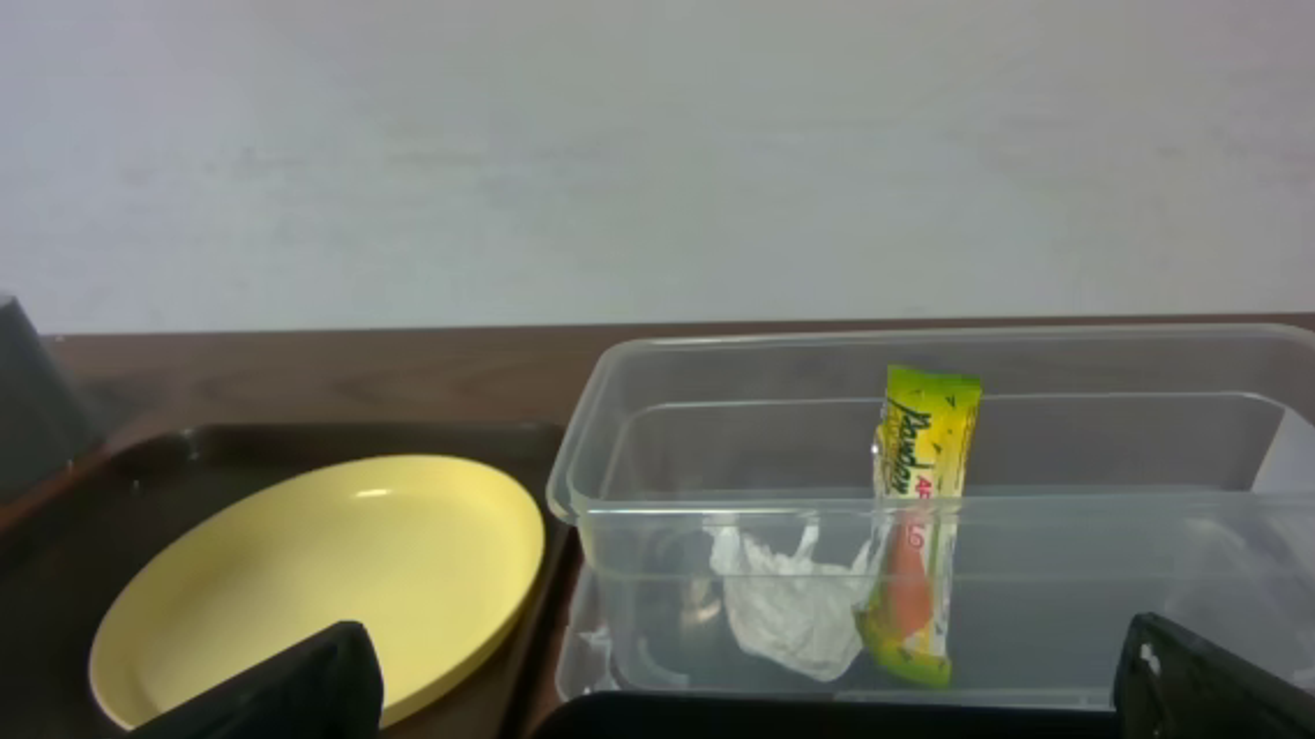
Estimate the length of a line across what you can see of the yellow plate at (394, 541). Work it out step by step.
True size ≈ 18.2 cm
Opposite edges: (122, 592), (529, 588)
Size in the image = √((529 - 122)² + (592 - 588)²) = 407 px
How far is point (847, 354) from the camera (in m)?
0.342
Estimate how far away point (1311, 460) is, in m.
0.317
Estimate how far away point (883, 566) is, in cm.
25.1
